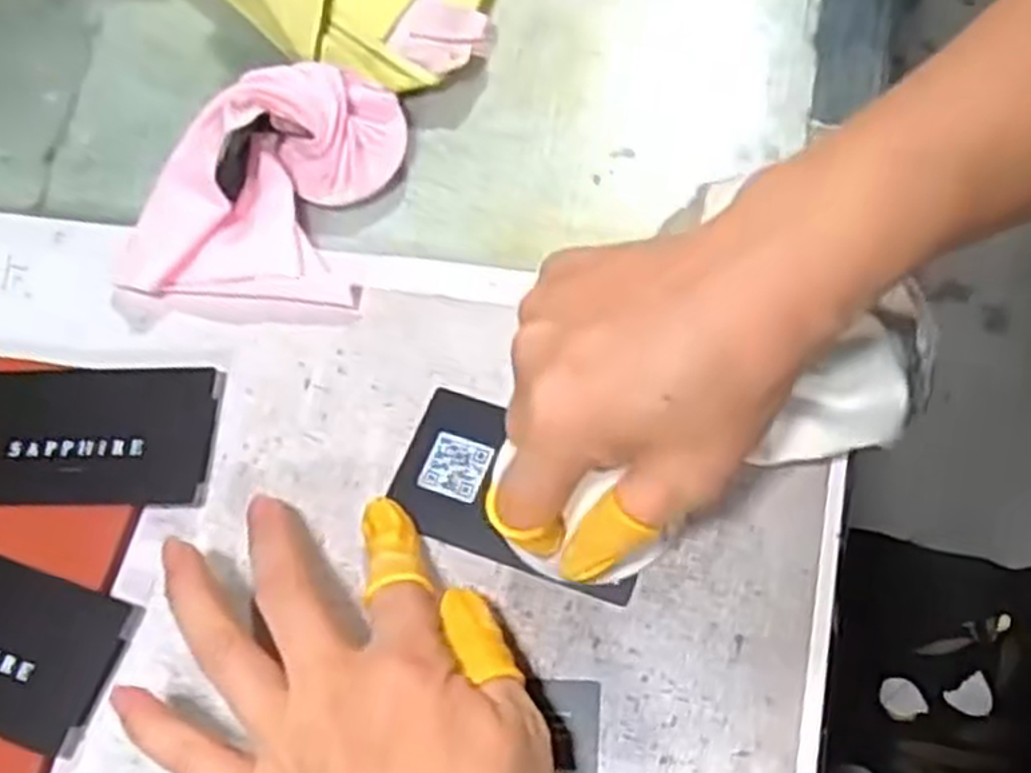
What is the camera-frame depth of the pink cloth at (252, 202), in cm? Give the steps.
Edge pixels: (121, 297), (398, 100)
True size across the line of sight ~ 12.3 cm
Apparent size = sqrt((398 - 121)**2 + (297 - 100)**2) = 340 px
Focal length ~ 1010 px
Distance = focal length * true size / apparent size = 1010 * 12.3 / 340 = 36.5 cm
